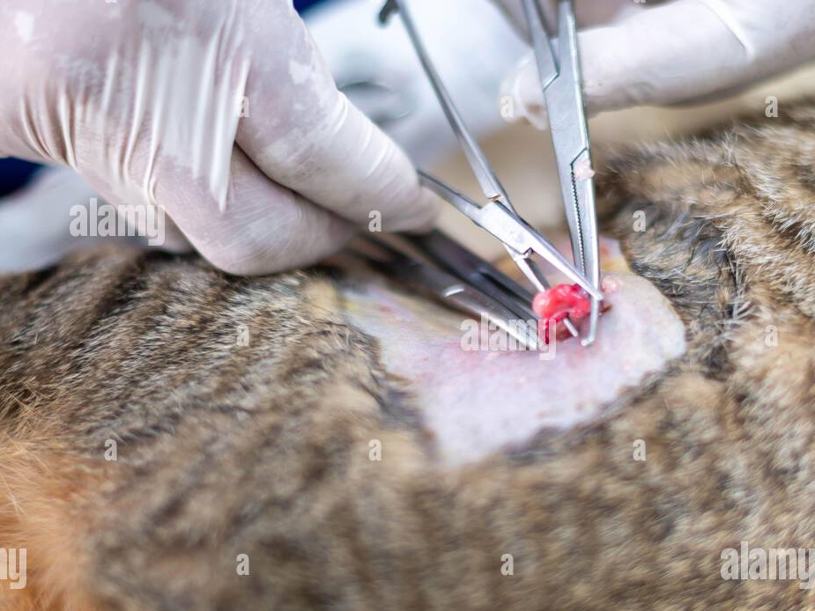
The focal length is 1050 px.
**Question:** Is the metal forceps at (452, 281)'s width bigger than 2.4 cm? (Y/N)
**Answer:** N

